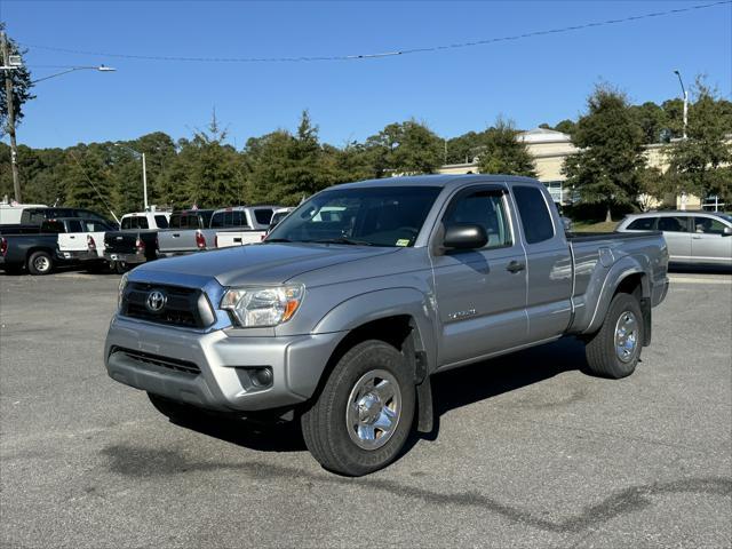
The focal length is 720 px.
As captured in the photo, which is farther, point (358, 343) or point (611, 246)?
point (611, 246)

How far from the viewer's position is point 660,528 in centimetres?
383

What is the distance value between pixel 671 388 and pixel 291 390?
4267 mm

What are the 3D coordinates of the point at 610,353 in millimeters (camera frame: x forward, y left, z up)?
(6969, -2355, -766)

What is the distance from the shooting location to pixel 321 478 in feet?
15.0

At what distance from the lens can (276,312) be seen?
13.9 feet

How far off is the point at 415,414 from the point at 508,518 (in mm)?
1676

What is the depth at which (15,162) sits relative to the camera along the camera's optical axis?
3194 cm

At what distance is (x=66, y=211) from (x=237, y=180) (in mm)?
15287

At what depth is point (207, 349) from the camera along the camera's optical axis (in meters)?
4.19

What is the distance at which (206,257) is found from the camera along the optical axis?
195 inches

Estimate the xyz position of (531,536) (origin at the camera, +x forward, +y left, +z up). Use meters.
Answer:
(3.75, -0.86, -1.36)

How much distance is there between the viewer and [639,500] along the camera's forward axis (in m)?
4.21

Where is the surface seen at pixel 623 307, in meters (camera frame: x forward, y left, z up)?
(7.12, -2.54, -0.32)

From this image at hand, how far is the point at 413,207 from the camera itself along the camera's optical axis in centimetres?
547

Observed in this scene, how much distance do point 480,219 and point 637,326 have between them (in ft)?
8.54

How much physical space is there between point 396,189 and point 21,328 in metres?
7.60

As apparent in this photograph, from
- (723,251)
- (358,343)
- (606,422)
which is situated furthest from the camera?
(723,251)

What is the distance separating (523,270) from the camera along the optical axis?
19.1 ft

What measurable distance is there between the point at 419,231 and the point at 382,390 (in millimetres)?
1211

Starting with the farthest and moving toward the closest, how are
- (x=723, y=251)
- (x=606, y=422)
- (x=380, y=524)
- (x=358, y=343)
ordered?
(x=723, y=251)
(x=606, y=422)
(x=358, y=343)
(x=380, y=524)

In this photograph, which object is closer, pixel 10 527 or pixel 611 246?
pixel 10 527

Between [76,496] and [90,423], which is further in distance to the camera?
[90,423]
